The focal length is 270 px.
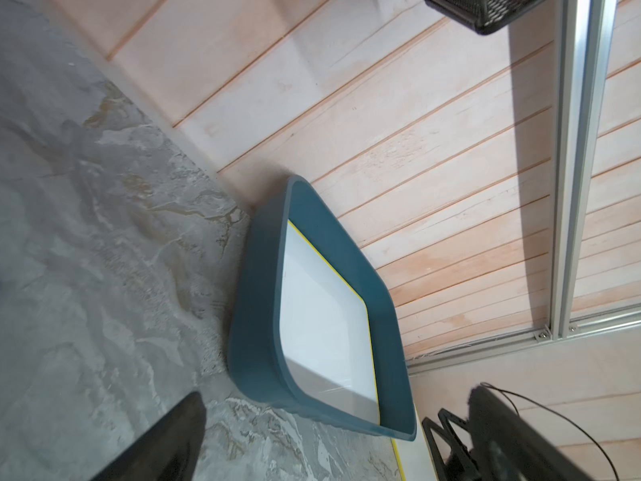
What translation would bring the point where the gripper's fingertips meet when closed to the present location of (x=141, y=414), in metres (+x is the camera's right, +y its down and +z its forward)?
(-0.116, 0.049, 0.078)

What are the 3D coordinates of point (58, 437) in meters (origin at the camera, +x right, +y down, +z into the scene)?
(-0.130, 0.092, 0.139)

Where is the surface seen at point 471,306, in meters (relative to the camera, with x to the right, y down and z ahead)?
(0.335, 0.138, 0.573)

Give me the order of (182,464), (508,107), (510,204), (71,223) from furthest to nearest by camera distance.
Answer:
(510,204) > (508,107) > (71,223) > (182,464)

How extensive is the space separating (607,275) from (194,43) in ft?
2.50

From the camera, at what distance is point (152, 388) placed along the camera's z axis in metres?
0.18

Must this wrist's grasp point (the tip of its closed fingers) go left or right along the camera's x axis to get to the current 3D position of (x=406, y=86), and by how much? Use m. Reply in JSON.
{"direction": "right", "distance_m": 0.082}

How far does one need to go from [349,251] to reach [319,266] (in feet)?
0.17

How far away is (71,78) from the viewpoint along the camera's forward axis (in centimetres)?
21.5

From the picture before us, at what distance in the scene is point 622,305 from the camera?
0.56 meters

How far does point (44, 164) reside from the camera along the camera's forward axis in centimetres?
17.9

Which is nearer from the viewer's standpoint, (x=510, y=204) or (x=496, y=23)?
(x=496, y=23)

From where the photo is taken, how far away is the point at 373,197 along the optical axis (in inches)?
14.76

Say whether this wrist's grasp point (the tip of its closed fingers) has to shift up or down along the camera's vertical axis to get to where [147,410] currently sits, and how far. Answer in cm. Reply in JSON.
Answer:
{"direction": "down", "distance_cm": 4.8}

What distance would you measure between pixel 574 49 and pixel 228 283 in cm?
38.5

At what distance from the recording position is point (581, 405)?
535 millimetres

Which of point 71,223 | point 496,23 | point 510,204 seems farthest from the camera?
point 510,204

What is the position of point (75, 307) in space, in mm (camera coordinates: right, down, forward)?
(-142, 36, 165)

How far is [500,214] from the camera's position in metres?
0.40

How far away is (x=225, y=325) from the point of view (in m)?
0.25

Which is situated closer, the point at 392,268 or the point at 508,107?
the point at 508,107

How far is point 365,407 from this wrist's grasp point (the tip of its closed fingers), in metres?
0.35

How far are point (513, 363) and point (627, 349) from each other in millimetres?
221

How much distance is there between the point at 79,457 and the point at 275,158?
0.28 metres

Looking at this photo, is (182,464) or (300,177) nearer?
(182,464)

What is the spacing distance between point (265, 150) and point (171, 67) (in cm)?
10.7

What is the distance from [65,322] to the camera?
0.520 ft
